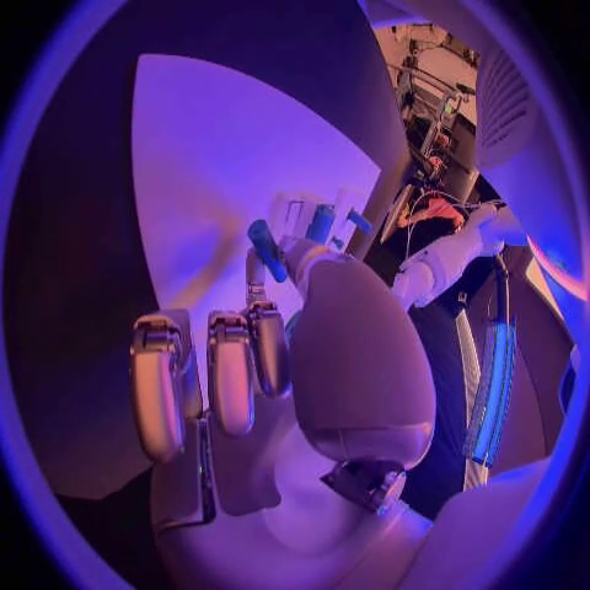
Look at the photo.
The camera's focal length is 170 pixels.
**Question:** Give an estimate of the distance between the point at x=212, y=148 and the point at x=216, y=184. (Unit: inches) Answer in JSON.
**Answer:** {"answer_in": 0.8}

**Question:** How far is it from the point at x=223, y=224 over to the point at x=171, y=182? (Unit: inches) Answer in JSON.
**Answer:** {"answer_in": 1.8}

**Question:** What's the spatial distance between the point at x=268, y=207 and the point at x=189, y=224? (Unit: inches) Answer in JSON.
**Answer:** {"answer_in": 2.7}

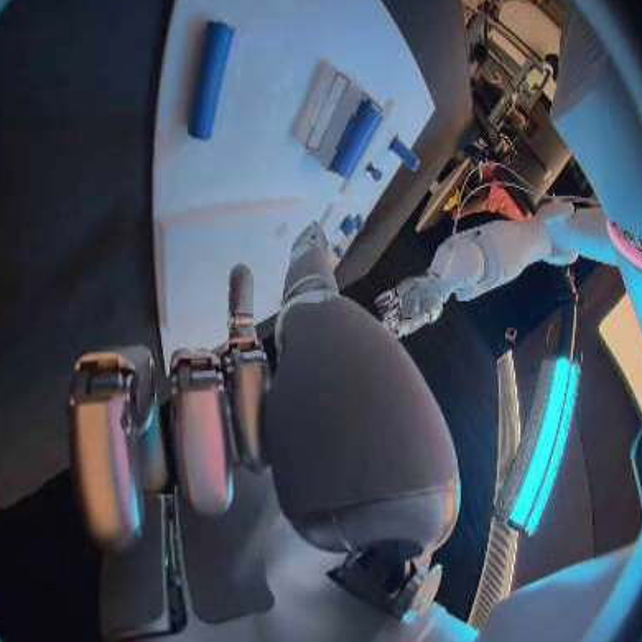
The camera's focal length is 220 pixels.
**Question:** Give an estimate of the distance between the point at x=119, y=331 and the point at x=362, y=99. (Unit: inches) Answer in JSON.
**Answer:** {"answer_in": 10.6}

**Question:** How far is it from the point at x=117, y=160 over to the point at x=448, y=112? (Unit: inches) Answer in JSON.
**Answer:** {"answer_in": 20.5}

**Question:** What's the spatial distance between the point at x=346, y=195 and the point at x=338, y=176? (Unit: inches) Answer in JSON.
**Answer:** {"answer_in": 1.7}

